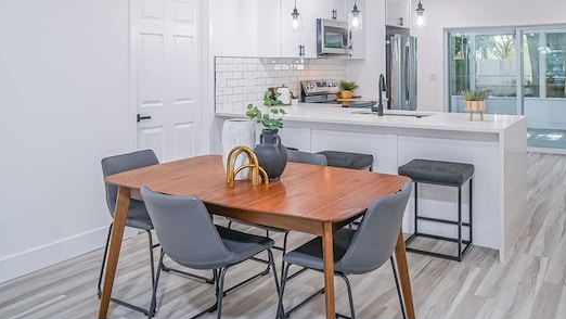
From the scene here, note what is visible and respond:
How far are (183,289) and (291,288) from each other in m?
0.64

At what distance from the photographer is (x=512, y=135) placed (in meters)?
3.98

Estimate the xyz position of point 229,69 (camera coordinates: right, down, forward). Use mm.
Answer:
(-517, -866, 5217)

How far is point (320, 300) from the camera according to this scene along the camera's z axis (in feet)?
10.5

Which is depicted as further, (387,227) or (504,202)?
(504,202)

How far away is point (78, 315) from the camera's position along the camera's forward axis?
303 centimetres

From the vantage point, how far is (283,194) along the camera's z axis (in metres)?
2.56

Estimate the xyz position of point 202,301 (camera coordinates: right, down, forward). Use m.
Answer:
(-0.46, 0.78, 3.18)

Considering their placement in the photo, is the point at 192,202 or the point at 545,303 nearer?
the point at 192,202

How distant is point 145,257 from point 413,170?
195 cm

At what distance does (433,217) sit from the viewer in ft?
14.1

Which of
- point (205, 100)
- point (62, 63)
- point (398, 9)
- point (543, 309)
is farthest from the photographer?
point (398, 9)

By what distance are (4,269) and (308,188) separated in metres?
2.08

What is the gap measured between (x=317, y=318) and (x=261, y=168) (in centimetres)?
85

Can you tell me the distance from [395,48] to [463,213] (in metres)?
3.62

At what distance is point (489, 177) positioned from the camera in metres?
3.99

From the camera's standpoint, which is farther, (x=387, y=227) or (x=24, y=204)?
(x=24, y=204)

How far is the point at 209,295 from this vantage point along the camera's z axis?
10.7 feet

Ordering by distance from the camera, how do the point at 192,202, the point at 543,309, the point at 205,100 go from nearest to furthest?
the point at 192,202, the point at 543,309, the point at 205,100

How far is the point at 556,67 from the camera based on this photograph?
26.0ft

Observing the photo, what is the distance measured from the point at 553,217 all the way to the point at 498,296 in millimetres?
1939

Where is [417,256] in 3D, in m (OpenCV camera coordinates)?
(0.93, 0.66, 3.91)

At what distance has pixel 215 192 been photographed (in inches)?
103
